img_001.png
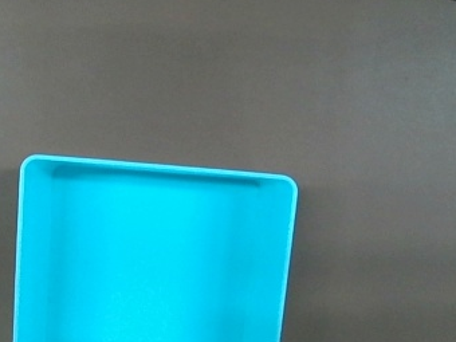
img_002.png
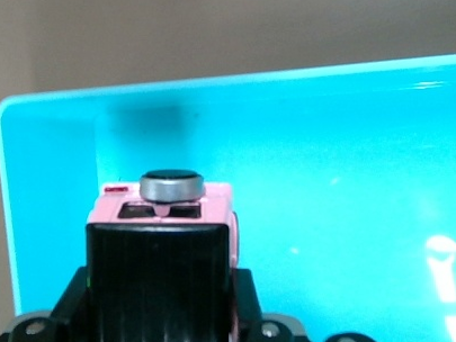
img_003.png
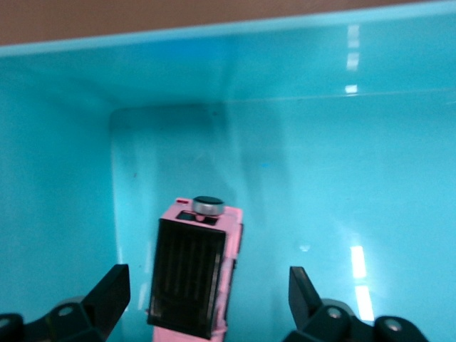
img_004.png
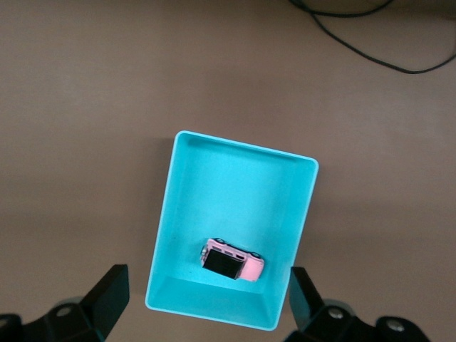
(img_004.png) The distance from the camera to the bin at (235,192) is 524 mm.
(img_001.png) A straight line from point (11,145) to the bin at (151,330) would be 229 mm long.
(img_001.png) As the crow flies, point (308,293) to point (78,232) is 238 mm.
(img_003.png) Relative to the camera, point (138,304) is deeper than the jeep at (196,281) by 88 mm.
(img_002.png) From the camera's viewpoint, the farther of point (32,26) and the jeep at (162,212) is point (32,26).
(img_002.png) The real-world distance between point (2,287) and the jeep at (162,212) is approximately 313 mm.
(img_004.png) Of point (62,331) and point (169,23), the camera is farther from point (169,23).
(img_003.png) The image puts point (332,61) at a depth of 147 mm.
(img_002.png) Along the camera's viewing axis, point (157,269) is 122 mm out.
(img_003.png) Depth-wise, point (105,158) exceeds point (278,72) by 57 mm.
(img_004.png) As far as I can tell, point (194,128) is 500 mm from the camera.
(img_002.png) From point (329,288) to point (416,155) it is 109 mm.
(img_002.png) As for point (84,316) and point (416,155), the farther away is point (416,155).
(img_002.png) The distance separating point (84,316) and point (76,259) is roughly 163 mm.
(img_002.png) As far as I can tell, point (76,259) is 288 mm from the camera.
